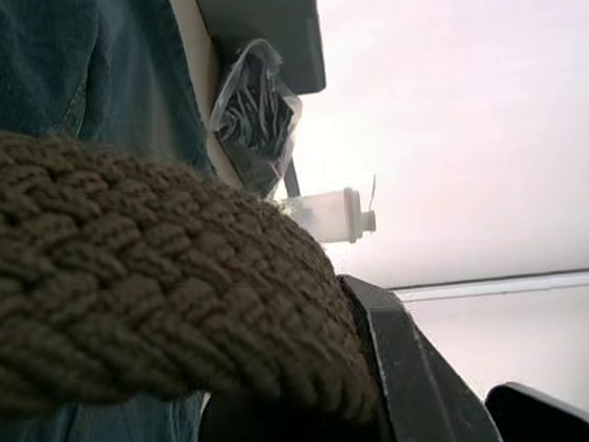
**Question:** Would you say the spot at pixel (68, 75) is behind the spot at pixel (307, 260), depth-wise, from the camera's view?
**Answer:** yes

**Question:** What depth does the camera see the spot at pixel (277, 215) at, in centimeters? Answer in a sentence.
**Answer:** The distance from the camera to the spot at pixel (277, 215) is 7.2 cm.

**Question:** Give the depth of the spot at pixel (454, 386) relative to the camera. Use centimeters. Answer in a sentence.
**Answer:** Judging by eye, the spot at pixel (454, 386) is 6.6 cm from the camera.

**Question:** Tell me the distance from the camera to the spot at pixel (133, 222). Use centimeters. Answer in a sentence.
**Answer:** The camera depth at the spot at pixel (133, 222) is 6.0 cm.

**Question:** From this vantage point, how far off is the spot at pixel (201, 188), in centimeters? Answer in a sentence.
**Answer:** The camera's distance to the spot at pixel (201, 188) comes out to 6.8 cm.

